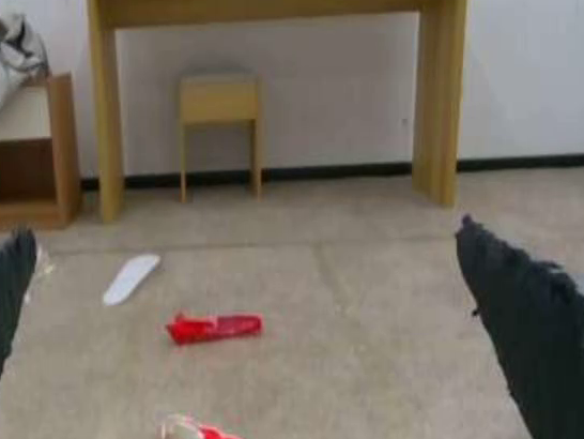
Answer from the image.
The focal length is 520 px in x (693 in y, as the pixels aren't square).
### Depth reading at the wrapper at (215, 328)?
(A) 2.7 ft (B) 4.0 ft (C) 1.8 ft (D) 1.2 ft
B

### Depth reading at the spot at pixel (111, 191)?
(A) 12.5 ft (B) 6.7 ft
B

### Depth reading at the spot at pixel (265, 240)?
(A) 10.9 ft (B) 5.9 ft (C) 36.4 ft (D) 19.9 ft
B

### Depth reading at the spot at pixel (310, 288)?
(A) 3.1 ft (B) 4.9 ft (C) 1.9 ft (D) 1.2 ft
B

